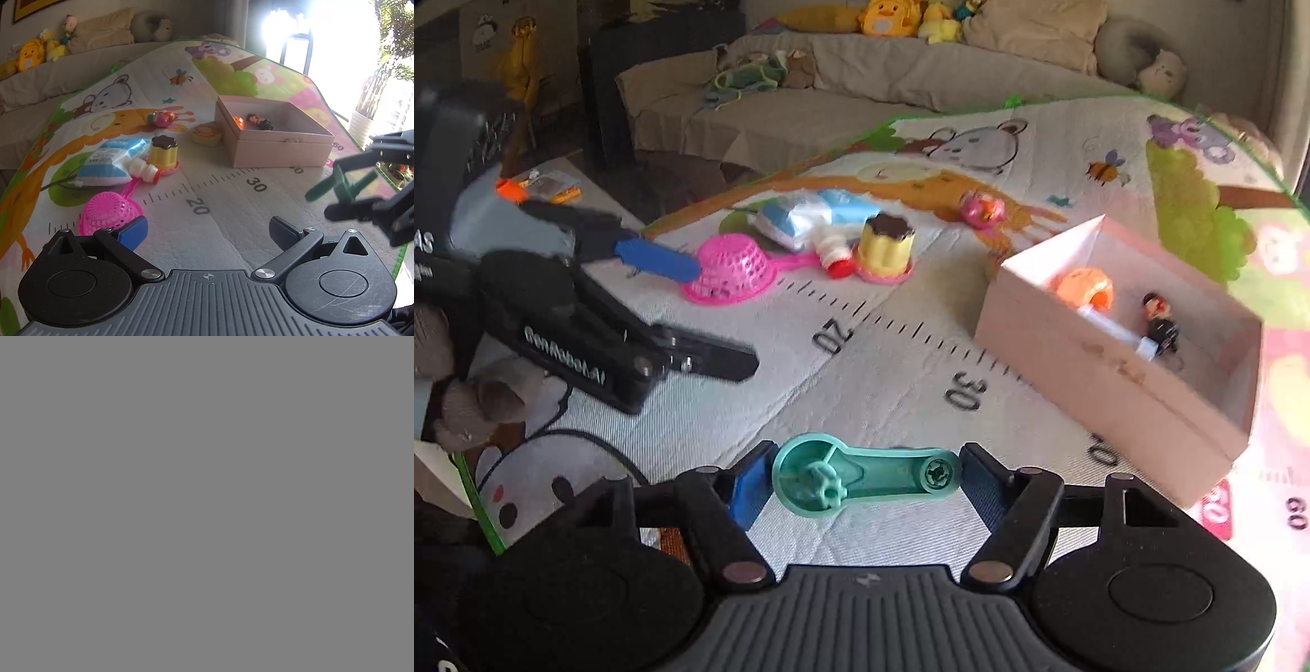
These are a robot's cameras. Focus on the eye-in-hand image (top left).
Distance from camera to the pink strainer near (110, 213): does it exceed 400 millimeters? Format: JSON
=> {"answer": false}
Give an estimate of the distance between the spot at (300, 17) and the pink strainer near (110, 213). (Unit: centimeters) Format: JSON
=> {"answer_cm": 261}
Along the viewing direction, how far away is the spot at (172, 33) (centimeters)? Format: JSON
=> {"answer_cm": 111}
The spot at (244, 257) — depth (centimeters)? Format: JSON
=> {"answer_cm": 19}
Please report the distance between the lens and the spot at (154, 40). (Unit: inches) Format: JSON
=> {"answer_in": 42}
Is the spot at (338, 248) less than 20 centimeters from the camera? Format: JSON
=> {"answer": true}
